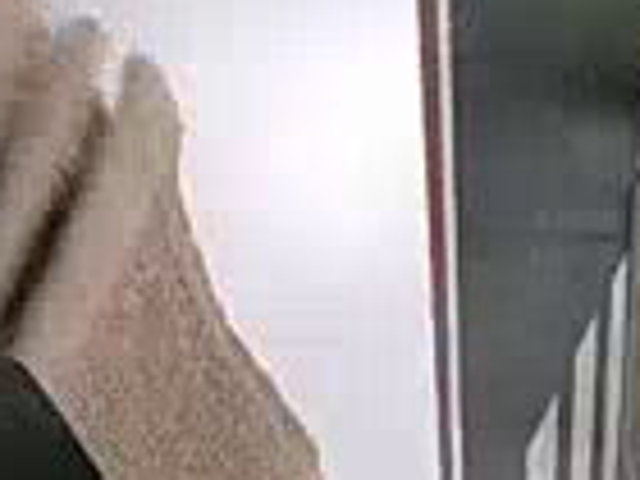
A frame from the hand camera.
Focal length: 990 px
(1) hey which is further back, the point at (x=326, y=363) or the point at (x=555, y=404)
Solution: Measured from the camera, the farther of the point at (x=326, y=363) and the point at (x=555, y=404) is the point at (x=555, y=404).
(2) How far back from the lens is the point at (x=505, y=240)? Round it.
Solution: From where the picture was taken, the point at (x=505, y=240) is about 4.0 m away.
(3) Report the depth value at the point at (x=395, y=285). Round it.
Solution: The camera is separated from the point at (x=395, y=285) by 0.5 m.
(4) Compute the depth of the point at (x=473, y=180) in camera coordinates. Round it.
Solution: The camera sees the point at (x=473, y=180) at a depth of 3.5 m.
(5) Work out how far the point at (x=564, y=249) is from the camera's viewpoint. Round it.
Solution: The camera sees the point at (x=564, y=249) at a depth of 5.0 m.
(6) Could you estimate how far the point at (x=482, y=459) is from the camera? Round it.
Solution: The image puts the point at (x=482, y=459) at a depth of 4.0 m.
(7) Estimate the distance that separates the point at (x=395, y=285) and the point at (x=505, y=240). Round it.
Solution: The point at (x=505, y=240) lies at a distance from the point at (x=395, y=285) of about 3.6 m.
